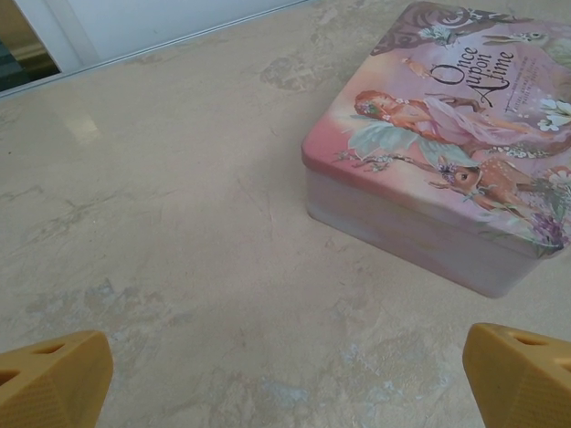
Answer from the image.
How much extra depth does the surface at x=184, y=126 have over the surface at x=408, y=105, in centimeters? Taking the surface at x=408, y=105 as the reference, the surface at x=184, y=126 is farther away by 13.5 centimetres.
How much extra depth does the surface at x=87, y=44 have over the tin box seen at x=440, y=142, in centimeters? Taking the tin box seen at x=440, y=142 as the reference, the surface at x=87, y=44 is farther away by 31.1 centimetres.
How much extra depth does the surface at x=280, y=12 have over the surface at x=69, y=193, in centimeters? Taking the surface at x=69, y=193 as the reference, the surface at x=280, y=12 is farther away by 17.5 centimetres.
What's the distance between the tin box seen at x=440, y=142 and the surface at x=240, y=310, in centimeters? The vector from the tin box seen at x=440, y=142 to the surface at x=240, y=310 has a length of 19.6 centimetres.
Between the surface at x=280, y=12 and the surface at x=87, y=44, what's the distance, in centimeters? From the surface at x=280, y=12 to the surface at x=87, y=44 it is 31.6 centimetres.
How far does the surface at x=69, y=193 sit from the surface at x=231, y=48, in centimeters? Measured in 3D, the distance from the surface at x=231, y=48 to the surface at x=69, y=193 is 28.9 centimetres.
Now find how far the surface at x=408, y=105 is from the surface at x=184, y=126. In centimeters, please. The direct distance between the surface at x=184, y=126 and the surface at x=408, y=105 works out to 25.4 centimetres.
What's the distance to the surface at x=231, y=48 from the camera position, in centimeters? The surface at x=231, y=48 lies at roughly 49.7 centimetres from the camera.
